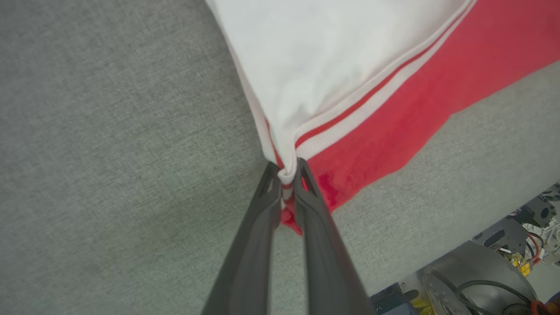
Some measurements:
The estimated depth of the garment at pixel (393, 105) from the camera is 115 mm.
Measured from the camera, the surface at (74, 162) is 96 mm away.
The real-world distance between the garment at pixel (393, 105) and the surface at (78, 116) is approximately 153 mm.
The distance from the surface at (488, 264) to the surface at (148, 231) is 409 mm.
The distance between the lens and the surface at (431, 49) is 112 mm.
Seen from the camera, the surface at (488, 264) lies further off than the surface at (148, 231) by about 170 mm.
In this photo, of the surface at (78, 116) and the surface at (285, 262), the more distant one is the surface at (285, 262).
